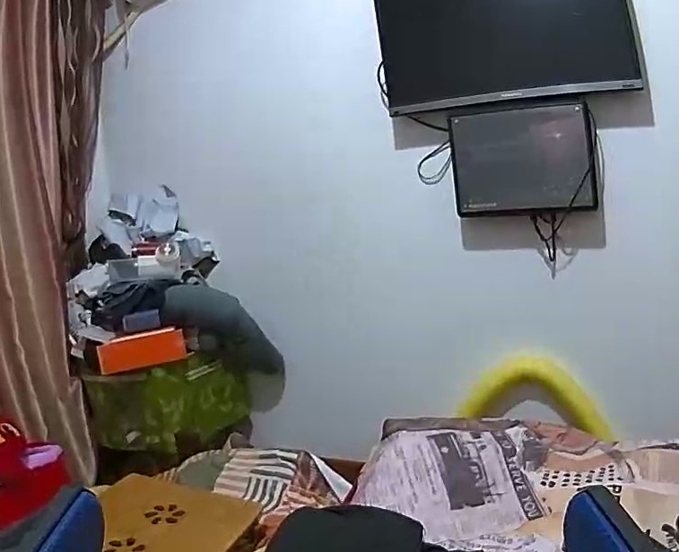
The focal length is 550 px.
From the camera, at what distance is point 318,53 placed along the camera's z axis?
1.73 metres

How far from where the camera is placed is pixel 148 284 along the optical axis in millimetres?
1753

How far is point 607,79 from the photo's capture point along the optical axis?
4.161 ft

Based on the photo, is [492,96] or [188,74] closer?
[492,96]

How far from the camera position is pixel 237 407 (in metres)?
1.95

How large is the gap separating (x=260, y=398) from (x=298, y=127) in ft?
3.27

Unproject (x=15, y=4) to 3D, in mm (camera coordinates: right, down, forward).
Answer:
(-1282, -1137, 1768)

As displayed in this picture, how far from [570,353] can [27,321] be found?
177.1 cm

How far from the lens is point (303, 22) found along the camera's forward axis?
173.7 centimetres

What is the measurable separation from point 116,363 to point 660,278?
160.3cm

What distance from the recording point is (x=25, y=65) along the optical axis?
1.81 meters

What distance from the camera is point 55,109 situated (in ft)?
6.44

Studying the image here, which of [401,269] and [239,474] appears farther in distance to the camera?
[401,269]

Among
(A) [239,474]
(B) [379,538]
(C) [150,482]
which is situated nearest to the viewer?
(B) [379,538]

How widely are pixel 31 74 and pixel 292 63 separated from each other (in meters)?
1.04

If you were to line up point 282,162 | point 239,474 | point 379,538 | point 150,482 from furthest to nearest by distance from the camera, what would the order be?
point 282,162
point 239,474
point 150,482
point 379,538

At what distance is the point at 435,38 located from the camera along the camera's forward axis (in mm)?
1477

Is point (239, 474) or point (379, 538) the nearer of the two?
point (379, 538)

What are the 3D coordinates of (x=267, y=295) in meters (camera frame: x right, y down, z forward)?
(-0.254, 0.068, 1.955)

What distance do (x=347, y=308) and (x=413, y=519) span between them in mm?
1134

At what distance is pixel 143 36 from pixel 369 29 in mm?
1046

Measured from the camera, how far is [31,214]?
178.9cm

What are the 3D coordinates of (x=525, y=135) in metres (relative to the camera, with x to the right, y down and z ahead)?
(0.492, -0.384, 1.392)
